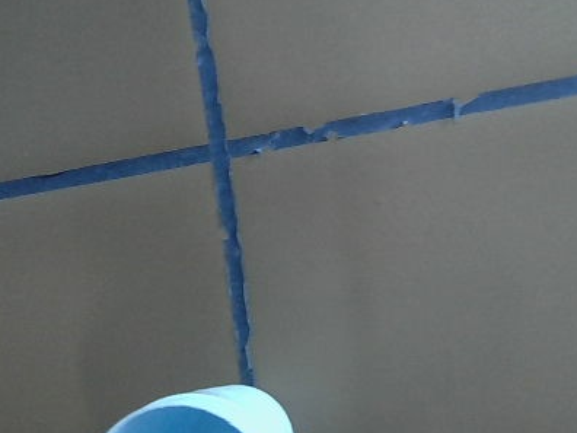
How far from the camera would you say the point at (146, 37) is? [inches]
14.6 in
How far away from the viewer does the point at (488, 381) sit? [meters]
0.332 m
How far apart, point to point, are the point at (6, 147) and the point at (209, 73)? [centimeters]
12.2 cm
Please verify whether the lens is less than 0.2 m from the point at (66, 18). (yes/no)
No
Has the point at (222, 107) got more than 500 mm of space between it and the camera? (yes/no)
No
